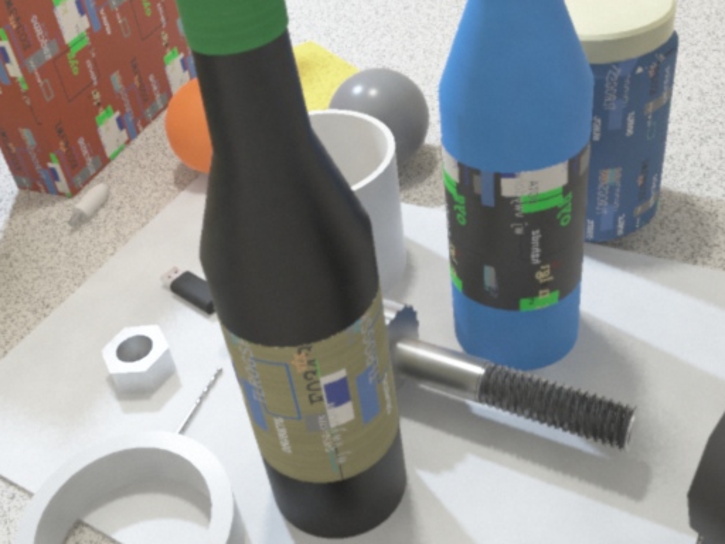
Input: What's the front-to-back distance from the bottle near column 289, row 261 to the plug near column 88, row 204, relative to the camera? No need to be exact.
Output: approx. 294 mm
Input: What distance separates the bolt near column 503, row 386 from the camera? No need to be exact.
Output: approx. 362 mm
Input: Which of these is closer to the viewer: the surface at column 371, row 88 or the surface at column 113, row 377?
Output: the surface at column 113, row 377
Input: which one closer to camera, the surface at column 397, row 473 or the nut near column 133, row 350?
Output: the surface at column 397, row 473
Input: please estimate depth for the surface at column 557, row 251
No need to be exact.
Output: approx. 363 mm
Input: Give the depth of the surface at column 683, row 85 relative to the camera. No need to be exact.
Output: approx. 587 mm
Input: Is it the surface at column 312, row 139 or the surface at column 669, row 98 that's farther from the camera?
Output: the surface at column 669, row 98
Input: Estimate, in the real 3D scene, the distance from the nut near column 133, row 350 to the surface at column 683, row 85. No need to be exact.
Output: approx. 407 mm
